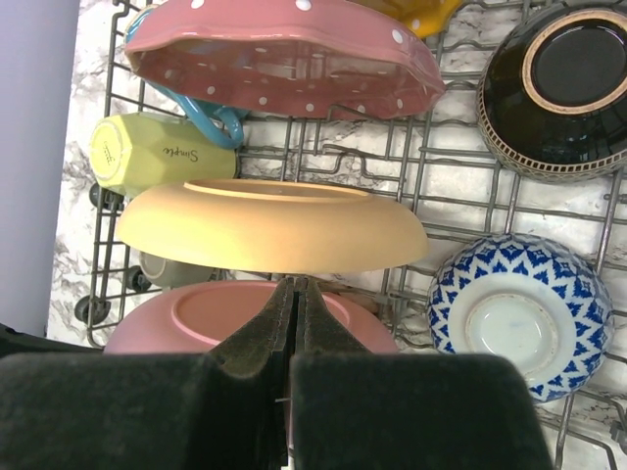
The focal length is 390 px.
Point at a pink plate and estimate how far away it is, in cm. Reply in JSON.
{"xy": [354, 43], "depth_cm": 16.7}
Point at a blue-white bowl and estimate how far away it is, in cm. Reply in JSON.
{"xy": [516, 298], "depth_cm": 21.7}
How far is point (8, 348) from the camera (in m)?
0.216
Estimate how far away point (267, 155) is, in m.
0.376
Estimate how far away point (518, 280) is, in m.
0.226
